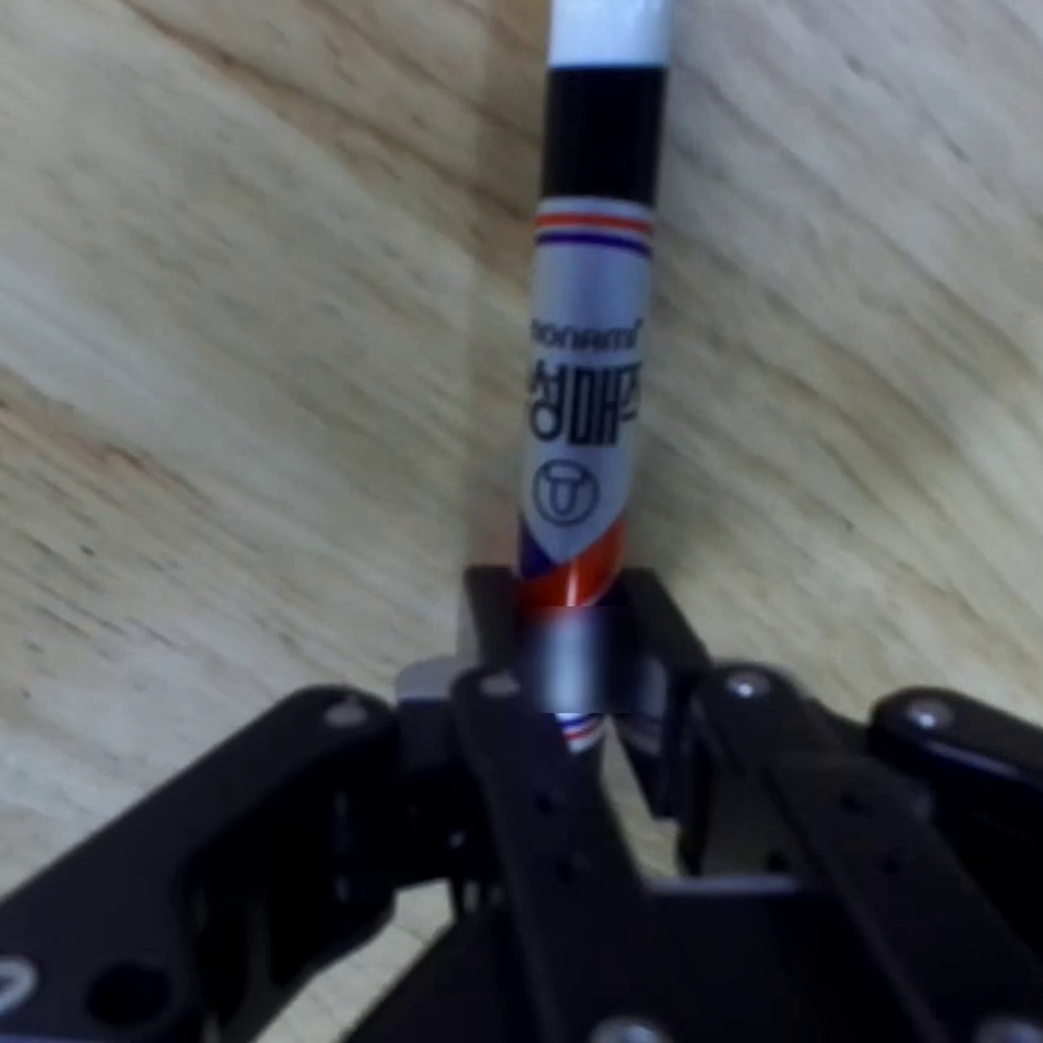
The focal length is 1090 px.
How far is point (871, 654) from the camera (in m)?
0.182
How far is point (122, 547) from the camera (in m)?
0.167
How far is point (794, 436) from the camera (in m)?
0.168
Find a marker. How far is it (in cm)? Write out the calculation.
Location: (586, 398)
Edge pixels: (532, 297), (648, 306)
Apparent size = sqrt((648 - 532)^2 + (306 - 297)^2) = 116 px
Actual size ≈ 1.5 cm
Depth = focal length * actual size / apparent size = 1090 * 1.5 / 116 = 14.1 cm
